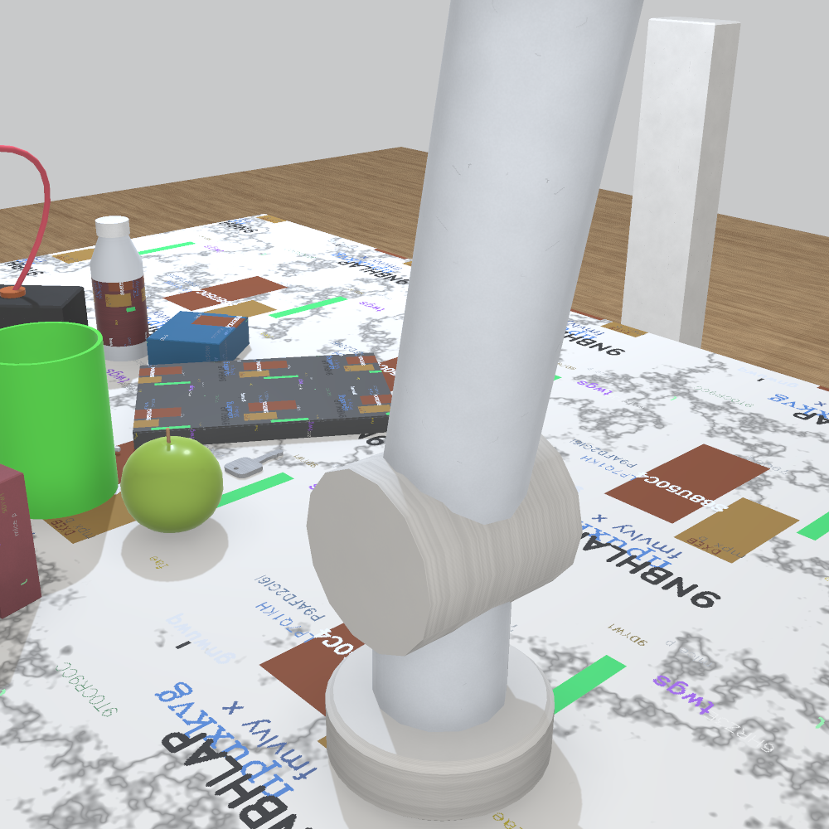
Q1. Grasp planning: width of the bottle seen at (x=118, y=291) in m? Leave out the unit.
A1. 0.046

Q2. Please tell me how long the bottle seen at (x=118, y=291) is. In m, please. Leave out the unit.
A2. 0.135

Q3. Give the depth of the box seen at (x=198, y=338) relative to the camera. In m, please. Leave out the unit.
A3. 1.019

